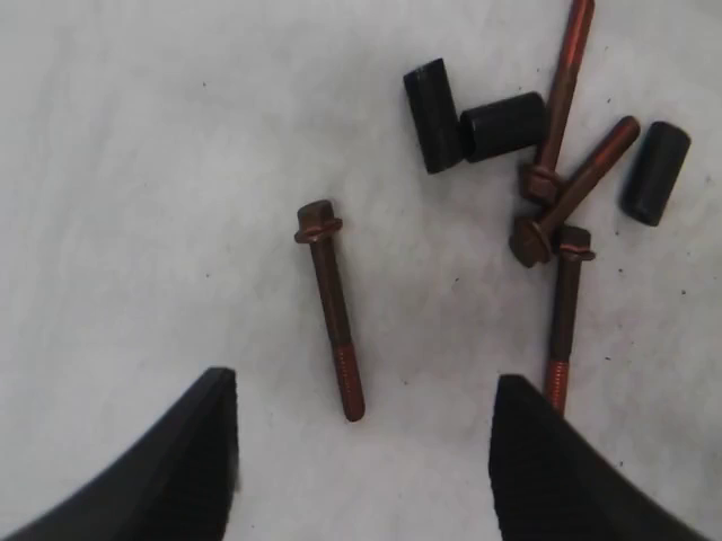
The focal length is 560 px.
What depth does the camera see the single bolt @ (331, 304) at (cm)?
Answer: 19.7 centimetres.
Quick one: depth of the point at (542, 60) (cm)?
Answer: 21.3 centimetres.
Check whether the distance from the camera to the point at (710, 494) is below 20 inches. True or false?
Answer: True.
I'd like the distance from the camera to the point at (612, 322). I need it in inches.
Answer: 9.3 inches.
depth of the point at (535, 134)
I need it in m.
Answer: 0.199 metres.
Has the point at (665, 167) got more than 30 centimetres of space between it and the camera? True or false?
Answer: False.
